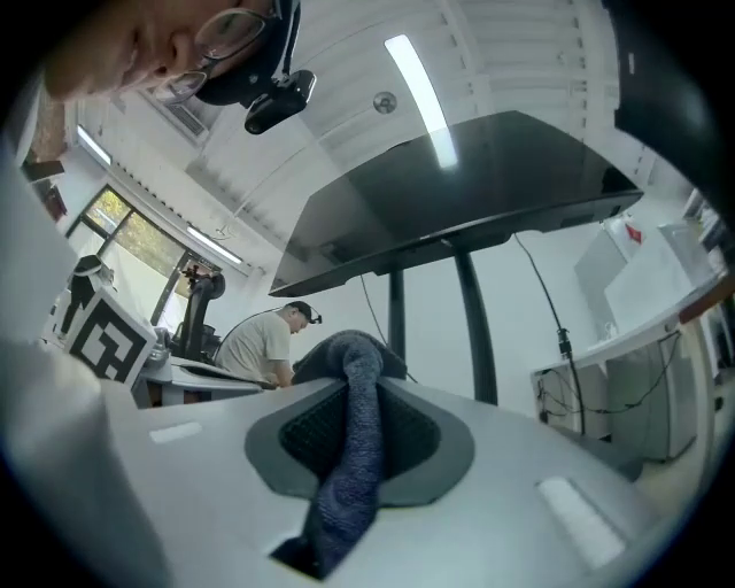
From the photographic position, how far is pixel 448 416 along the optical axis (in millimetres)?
58

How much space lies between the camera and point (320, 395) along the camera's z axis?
0.249ft

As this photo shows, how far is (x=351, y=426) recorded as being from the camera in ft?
0.265

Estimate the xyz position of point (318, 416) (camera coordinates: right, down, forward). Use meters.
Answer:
(-0.023, 0.058, 0.068)

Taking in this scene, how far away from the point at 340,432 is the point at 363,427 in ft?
0.056

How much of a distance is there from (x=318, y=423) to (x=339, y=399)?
0.074 feet

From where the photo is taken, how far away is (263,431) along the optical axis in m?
0.045

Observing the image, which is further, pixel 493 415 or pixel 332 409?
pixel 332 409

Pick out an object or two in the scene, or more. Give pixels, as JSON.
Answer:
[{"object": "dark blue cloth", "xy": [354, 459]}, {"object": "shelf", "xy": [627, 335]}]

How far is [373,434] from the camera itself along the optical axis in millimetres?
77

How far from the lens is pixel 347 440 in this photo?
7.7 cm

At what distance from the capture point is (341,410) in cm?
9.0

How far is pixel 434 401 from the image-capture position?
0.070 m

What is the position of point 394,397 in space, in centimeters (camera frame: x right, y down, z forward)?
(1.4, 5.7, 8.3)

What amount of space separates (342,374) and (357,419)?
0.096 ft
